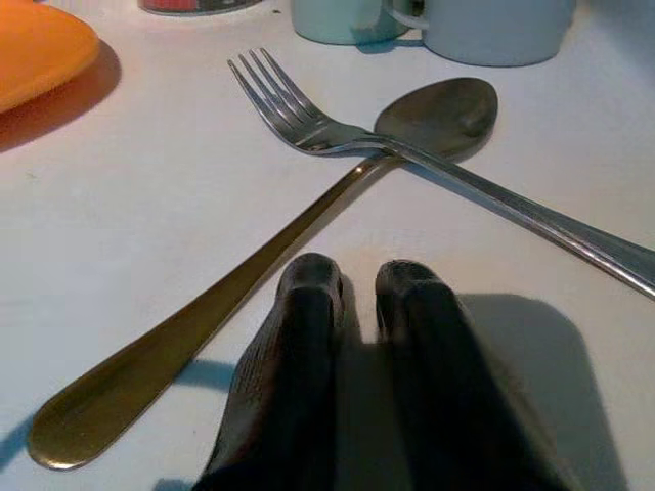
[INFO] the bronze-toned spoon at (306, 220) depth value: 12.7 centimeters
[INFO] the silver fork at (306, 124) depth value: 16.6 centimeters
[INFO] estimated depth of the surface at (509, 77): 18.5 centimeters
